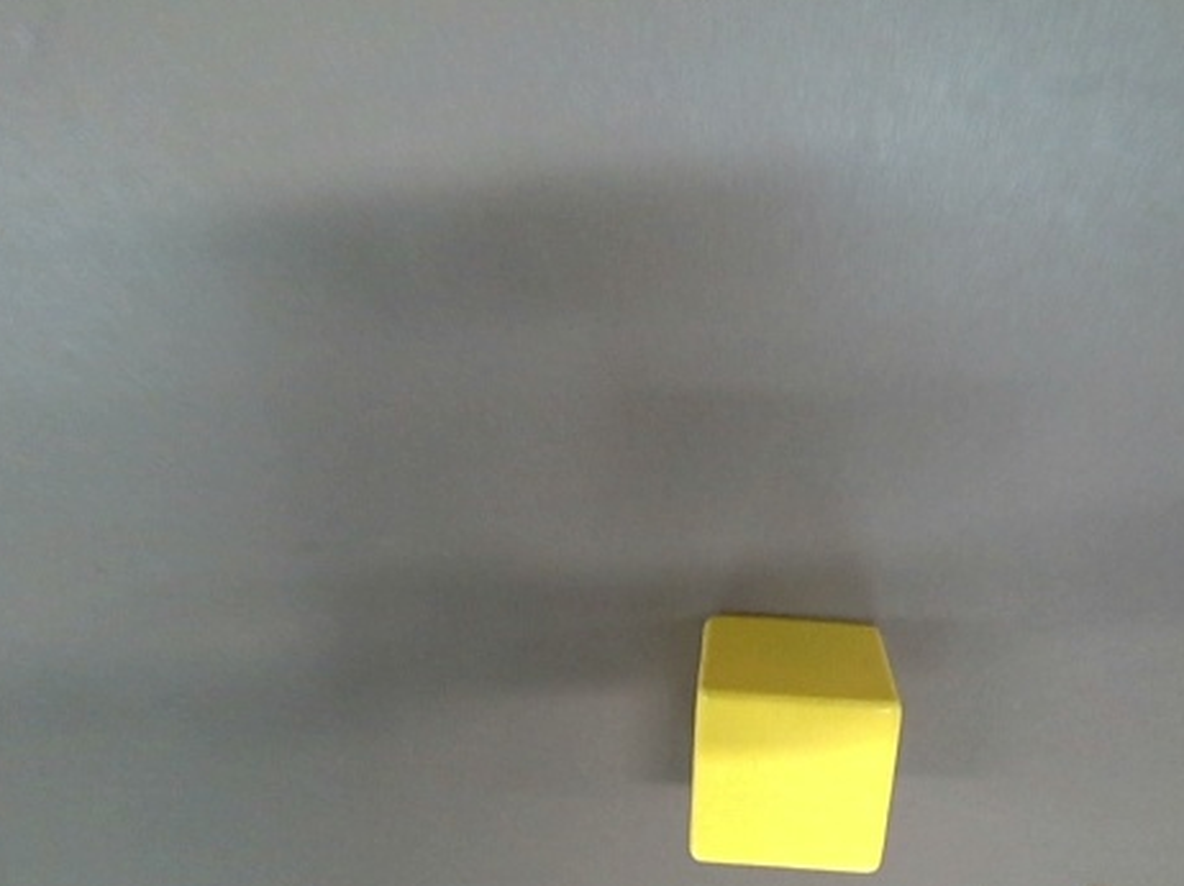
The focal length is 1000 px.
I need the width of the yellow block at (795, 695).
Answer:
Approximately 4.8 cm.
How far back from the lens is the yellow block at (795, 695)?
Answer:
Approximately 24.1 cm.
